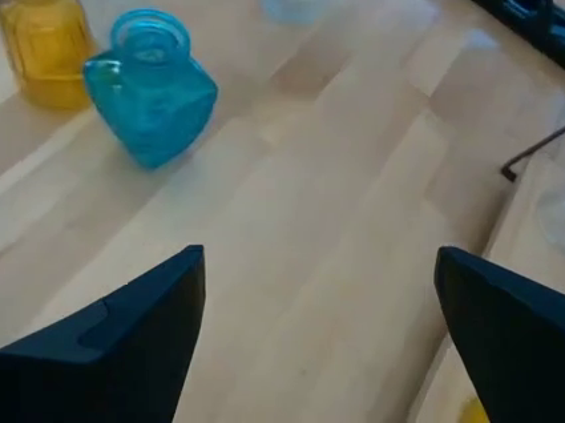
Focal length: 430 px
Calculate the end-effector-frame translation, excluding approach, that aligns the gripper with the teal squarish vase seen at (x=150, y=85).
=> Go 92 mm left and 24 mm up.
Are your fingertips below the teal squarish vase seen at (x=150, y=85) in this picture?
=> Yes.
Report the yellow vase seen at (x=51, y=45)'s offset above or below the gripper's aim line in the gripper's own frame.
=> Should be 47 mm up.
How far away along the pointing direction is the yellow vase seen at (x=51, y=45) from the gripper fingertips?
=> Around 217 mm forward.
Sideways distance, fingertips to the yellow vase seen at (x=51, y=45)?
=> Estimate: 171 mm left.
